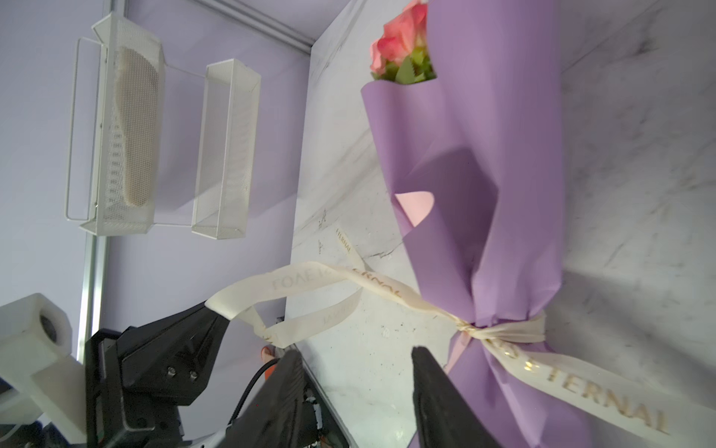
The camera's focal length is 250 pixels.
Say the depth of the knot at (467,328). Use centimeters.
17.1 centimeters
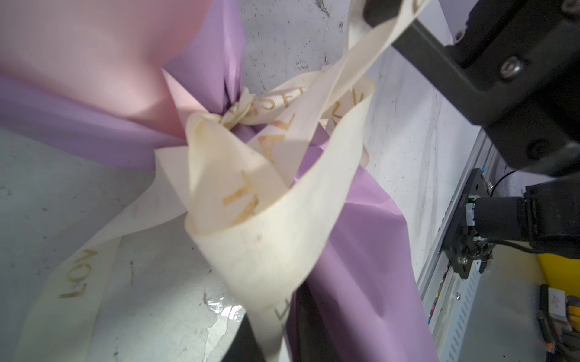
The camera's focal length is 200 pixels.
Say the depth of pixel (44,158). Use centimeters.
10.5 centimeters
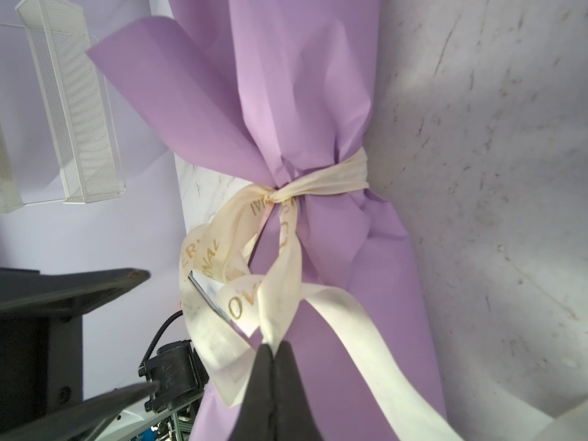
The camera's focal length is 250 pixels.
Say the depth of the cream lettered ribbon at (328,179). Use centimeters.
12.3 centimeters
